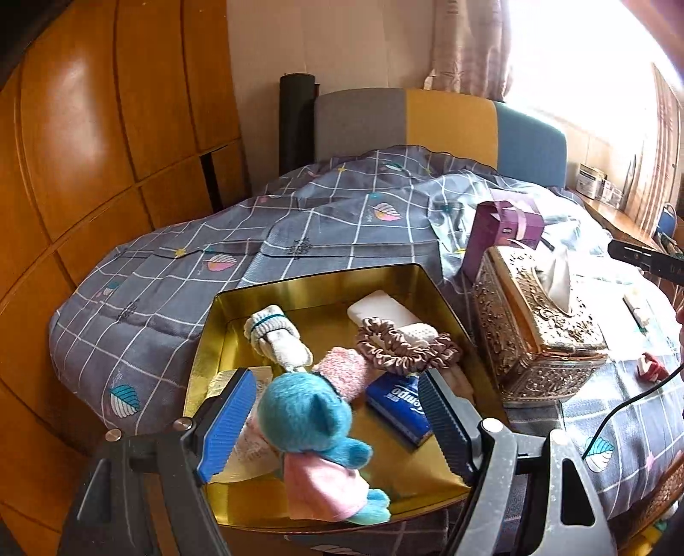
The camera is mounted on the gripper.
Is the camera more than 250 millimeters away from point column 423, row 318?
Yes
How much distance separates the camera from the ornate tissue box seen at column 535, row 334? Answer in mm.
About 175 millimeters.
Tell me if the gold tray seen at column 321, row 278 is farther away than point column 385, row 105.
No
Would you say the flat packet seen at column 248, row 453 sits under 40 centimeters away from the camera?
Yes
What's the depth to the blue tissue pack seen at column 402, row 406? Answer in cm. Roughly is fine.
Looks like 21 centimeters.
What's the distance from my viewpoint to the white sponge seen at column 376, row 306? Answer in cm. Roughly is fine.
33 centimeters.
